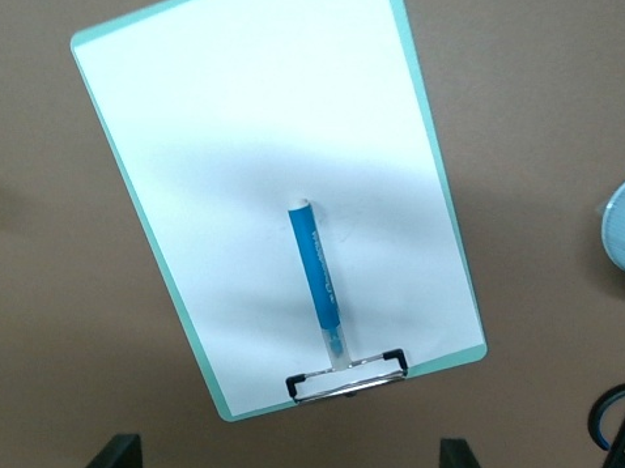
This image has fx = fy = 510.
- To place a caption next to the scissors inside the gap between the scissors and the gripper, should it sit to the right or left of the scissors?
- Left
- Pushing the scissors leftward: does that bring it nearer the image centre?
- Yes
